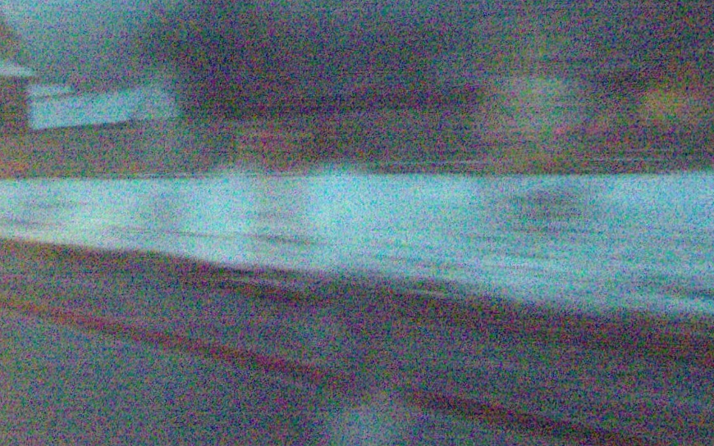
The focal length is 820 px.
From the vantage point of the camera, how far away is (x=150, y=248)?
8376mm

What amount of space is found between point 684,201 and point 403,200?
11.0ft

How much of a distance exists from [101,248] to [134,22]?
24.3 meters

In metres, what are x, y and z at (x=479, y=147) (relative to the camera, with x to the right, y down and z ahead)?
(2.34, -1.45, 16.61)

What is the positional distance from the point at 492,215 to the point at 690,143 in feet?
24.2

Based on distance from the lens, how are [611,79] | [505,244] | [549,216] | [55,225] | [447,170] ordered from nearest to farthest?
[505,244] < [549,216] < [55,225] < [447,170] < [611,79]

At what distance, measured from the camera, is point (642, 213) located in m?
9.72

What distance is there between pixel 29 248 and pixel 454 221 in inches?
186

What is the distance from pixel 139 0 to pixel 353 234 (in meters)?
22.4

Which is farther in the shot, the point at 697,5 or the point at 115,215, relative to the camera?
the point at 697,5

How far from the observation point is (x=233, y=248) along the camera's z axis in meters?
8.09

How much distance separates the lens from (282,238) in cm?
845

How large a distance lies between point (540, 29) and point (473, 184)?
248 inches

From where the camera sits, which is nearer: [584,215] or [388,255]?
[388,255]

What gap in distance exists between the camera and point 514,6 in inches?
322

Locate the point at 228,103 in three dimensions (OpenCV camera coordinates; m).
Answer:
(-4.65, -4.20, 29.35)

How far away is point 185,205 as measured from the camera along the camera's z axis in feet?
37.9

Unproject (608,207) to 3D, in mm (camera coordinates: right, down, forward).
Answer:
(2905, -208, 10379)

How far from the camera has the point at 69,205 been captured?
12.2 m

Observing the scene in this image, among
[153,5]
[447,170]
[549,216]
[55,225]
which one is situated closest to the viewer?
[549,216]

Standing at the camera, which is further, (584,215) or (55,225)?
(55,225)

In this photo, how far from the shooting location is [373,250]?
25.4 feet

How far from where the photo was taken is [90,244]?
28.6ft
